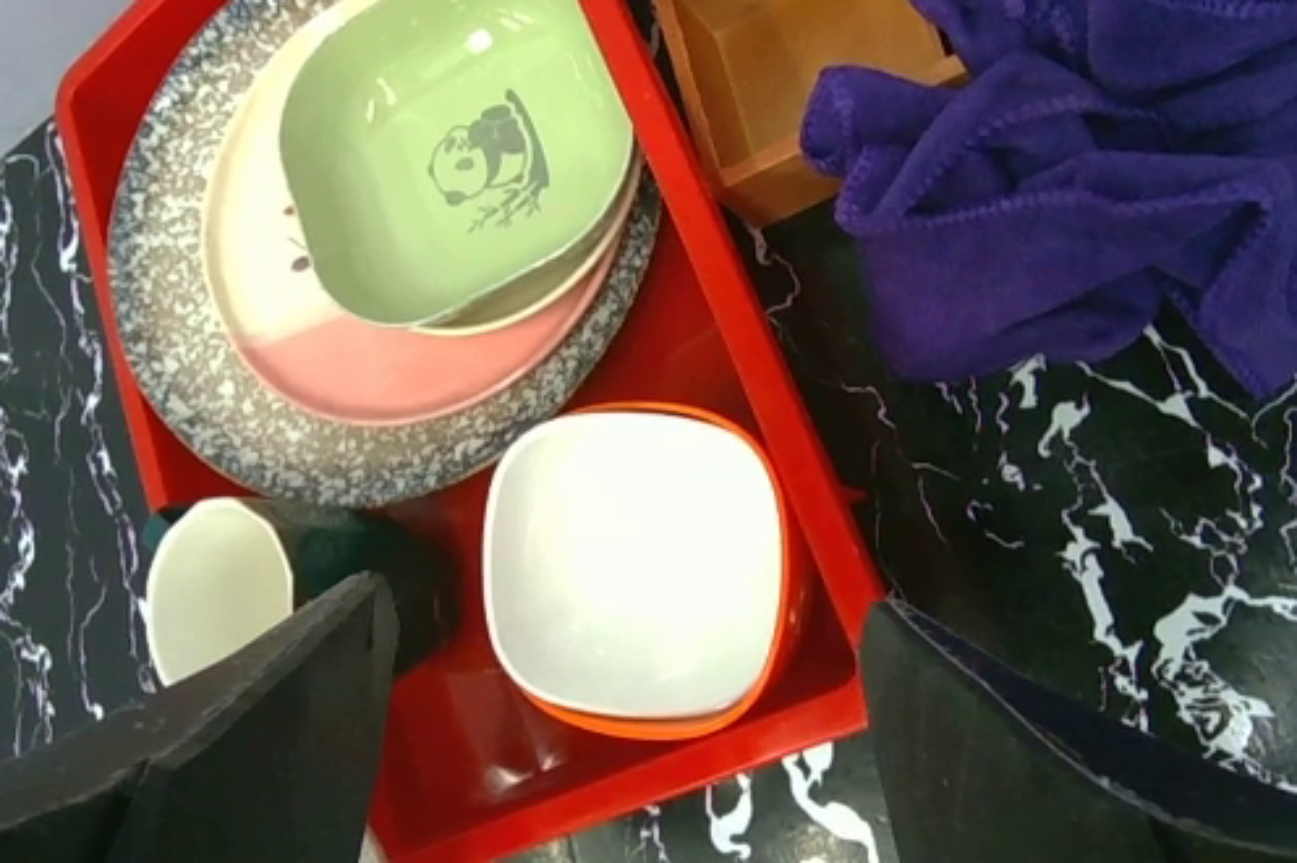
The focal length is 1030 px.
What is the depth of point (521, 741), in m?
0.45
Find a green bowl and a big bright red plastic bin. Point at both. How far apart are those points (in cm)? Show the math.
Green bowl: pixel (456, 134), depth ≈ 43.7 cm
Big bright red plastic bin: pixel (487, 778), depth ≈ 45.5 cm
Gap in the image plane ≈ 28.0 cm
Depth gap = 45.5 - 43.7 = 1.8 cm
Distance = √(gap in the image plane² + depth gap²) = √(28.0² + 1.8²) = 28.1 cm
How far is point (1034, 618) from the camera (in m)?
0.35
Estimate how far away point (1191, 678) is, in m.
0.33
